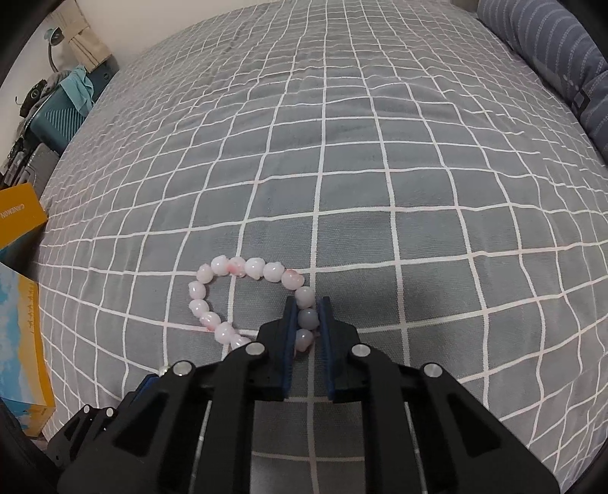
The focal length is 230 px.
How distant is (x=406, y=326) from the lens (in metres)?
0.11

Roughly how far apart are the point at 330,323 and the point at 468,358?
8.5cm

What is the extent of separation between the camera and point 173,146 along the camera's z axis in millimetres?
226

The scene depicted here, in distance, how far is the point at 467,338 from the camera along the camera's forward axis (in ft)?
0.34

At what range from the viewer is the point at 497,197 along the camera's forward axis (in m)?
0.14

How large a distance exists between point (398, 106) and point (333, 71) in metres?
0.12

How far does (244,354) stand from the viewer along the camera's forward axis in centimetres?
7.2

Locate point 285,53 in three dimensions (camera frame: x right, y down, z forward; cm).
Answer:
(-4.6, -33.9, 30.3)

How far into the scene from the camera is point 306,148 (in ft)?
0.61

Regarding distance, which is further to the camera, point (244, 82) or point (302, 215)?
point (244, 82)

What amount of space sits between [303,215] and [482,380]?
6.11 inches

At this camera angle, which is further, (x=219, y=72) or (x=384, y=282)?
(x=219, y=72)

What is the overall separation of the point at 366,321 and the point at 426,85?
29.0cm

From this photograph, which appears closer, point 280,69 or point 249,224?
point 249,224

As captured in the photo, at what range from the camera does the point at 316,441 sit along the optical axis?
0.300ft

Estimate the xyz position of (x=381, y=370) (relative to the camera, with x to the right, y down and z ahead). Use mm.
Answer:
(22, 40, 65)

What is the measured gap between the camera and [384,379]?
61 mm
